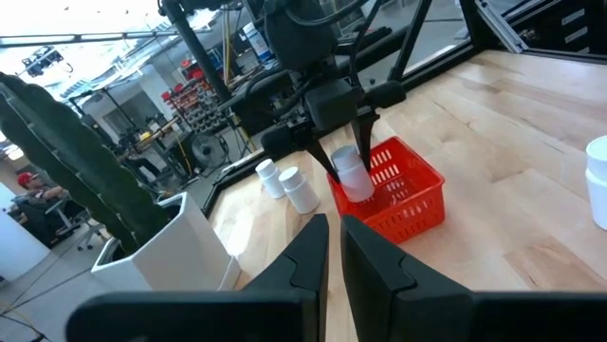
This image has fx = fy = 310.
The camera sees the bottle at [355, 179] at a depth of 16.1 inches.
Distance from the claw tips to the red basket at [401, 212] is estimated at 9.1 inches.
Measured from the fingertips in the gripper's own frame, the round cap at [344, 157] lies 1.6 inches to the right, 2.5 inches down and 11.5 inches forward.
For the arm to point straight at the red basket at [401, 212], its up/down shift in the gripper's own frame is 3.6 inches down.
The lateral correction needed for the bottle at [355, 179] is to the right.
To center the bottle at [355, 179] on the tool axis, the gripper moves 2.1 inches to the right and 3.6 inches down.
